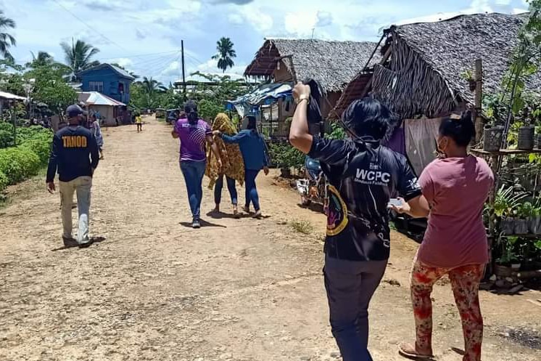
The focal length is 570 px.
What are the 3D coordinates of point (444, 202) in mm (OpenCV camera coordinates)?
(1056, 132, 3479)

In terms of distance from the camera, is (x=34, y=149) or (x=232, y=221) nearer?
(x=232, y=221)

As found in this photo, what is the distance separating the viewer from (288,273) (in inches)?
233

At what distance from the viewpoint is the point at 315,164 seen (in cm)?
978

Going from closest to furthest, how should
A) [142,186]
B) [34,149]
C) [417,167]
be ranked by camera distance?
[417,167] < [142,186] < [34,149]

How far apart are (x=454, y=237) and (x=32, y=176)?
522 inches

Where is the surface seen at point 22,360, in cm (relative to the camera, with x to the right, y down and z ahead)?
(-168, 122, 390)

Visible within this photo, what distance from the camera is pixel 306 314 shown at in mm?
4715

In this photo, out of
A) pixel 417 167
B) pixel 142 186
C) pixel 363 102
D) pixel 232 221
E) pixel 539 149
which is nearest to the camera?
pixel 363 102

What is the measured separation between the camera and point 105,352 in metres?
4.02

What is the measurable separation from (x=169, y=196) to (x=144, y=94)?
2527 inches

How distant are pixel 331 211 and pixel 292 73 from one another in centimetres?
1721

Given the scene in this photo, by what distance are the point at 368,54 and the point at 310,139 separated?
20.6 m

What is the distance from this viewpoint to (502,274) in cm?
641

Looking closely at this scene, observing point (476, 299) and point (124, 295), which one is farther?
point (124, 295)

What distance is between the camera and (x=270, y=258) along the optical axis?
646 cm

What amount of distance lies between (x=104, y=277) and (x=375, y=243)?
12.0 ft

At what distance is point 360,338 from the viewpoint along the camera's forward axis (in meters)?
2.96

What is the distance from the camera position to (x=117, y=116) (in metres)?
49.4

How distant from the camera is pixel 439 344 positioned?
4180 mm

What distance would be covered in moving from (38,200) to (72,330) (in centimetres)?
708

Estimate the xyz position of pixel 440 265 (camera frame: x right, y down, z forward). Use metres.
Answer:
(1.04, 0.52, 3.52)

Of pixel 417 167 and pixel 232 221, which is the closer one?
pixel 232 221
